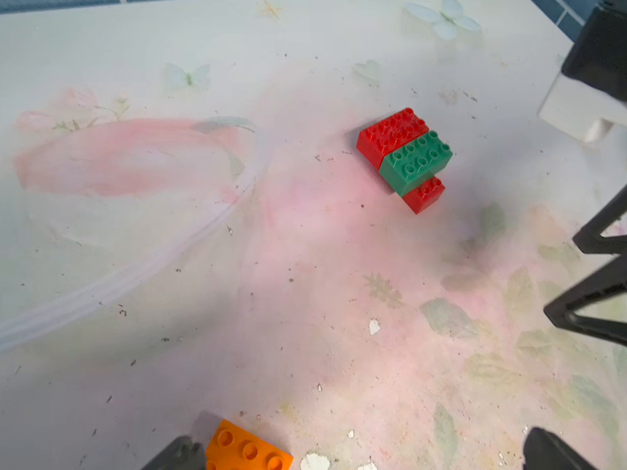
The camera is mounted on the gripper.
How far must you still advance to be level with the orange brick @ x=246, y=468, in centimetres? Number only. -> 5.6
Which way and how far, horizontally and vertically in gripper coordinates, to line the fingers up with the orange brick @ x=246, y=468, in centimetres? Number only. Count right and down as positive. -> (-6.6, 10.4)
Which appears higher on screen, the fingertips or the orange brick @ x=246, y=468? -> the fingertips
